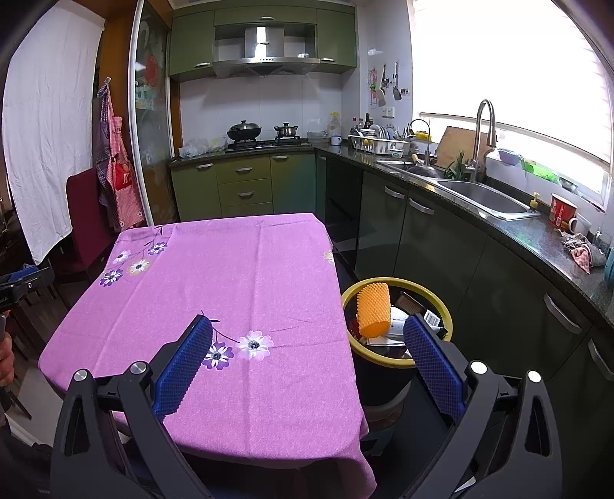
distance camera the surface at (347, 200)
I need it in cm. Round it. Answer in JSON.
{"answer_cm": 146}
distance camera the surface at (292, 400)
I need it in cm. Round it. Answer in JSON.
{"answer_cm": 24}
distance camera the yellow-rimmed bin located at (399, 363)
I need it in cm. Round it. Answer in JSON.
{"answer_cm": 32}
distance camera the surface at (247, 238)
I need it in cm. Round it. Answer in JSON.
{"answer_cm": 58}
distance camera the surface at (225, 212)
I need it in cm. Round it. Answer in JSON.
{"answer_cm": 200}
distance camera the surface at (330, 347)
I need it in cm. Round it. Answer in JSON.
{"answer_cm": 31}
